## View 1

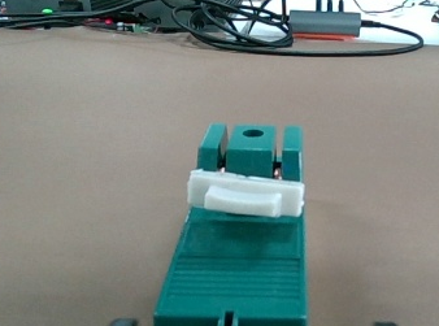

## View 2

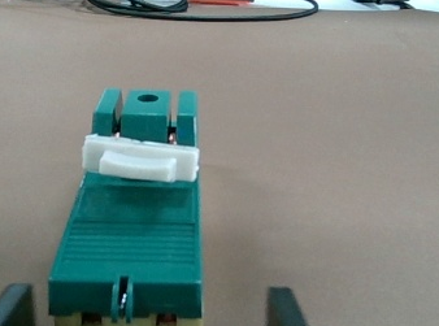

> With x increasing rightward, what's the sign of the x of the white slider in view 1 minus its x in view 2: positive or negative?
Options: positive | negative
positive
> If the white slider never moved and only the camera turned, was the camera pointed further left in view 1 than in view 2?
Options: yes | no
yes
